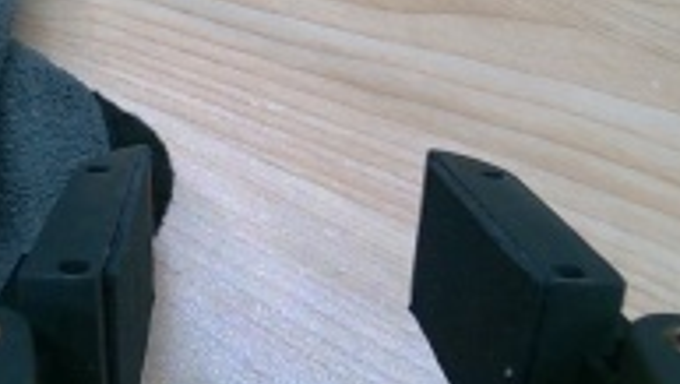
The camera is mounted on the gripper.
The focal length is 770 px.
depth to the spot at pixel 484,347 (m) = 0.088
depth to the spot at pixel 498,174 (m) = 0.101
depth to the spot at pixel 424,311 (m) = 0.104
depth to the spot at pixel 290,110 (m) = 0.175
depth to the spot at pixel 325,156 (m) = 0.169
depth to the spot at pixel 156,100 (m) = 0.170
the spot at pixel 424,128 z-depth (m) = 0.180
